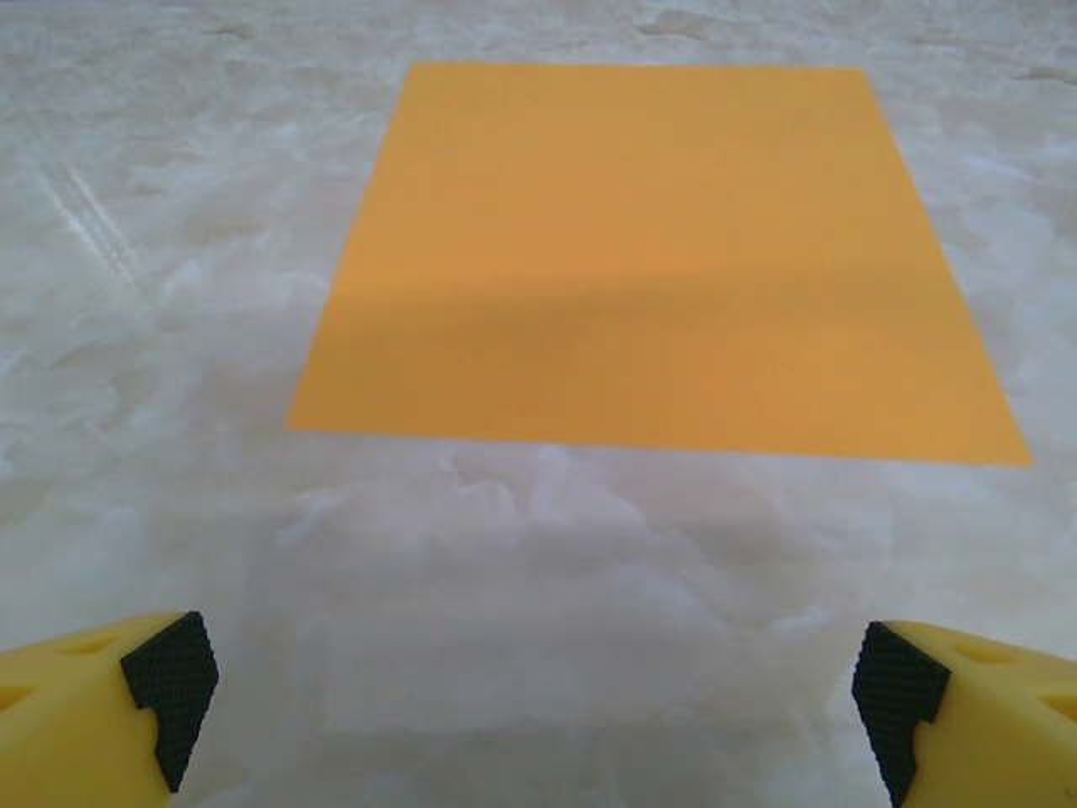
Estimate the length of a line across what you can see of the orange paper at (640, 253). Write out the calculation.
Real span ~ 19.7 cm
Edge pixels: (349, 239), (946, 268)
Span in pixels = sqrt((946 - 349)**2 + (268 - 239)**2) = 598 px
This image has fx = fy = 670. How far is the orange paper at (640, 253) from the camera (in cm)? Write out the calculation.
Distance = focal length * real span / span in pixels = 670 * 19.7 / 598 = 22.1 cm
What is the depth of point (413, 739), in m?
0.135
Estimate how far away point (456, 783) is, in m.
0.130
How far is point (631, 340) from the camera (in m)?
0.196
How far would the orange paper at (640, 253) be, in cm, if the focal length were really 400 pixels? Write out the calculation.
Distance = focal length * real span / span in pixels = 400 * 19.7 / 598 = 13.2 cm
